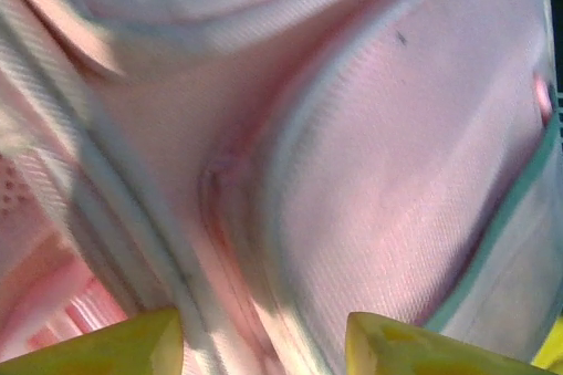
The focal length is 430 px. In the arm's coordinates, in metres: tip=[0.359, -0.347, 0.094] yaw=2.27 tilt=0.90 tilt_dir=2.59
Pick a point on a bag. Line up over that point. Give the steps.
Bag: at (104, 127)
Spot straight below the gripper: (239, 322)
Gap right in the picture ≈ -0.027 m
Gap up in the picture ≈ 0.047 m
Picture right, in the arm's axes = (cos(yaw), sin(yaw)) = (cos(2.27), sin(2.27)) = (-0.644, 0.765)
Picture up, in the arm's axes = (-sin(yaw), cos(yaw)) = (-0.765, -0.644)
Move = gap right × picture right + gap up × picture up = -0.027 × (-0.644, 0.765) + 0.047 × (-0.765, -0.644) = (-0.019, -0.051) m
Target = tip + move = (0.359, -0.347) + (-0.019, -0.051) = (0.340, -0.398) m
Distance to move = √((-0.019)² + (-0.051)²) = 0.054 m
Already lined up (within 0.02 m)? 0.054 ≥ 0.02, so no
